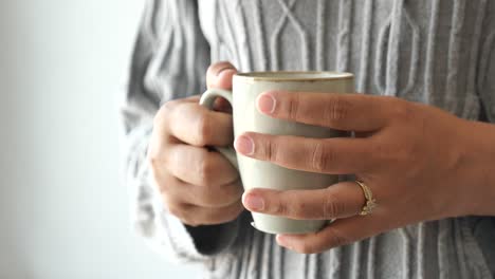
The ceramic mug at (278, 127) has a width of 0.08 m.
Measured end to end, the gold ring is approximately 0.02 m.
The camera is separated from the ceramic mug at (278, 127) by 0.52 m.
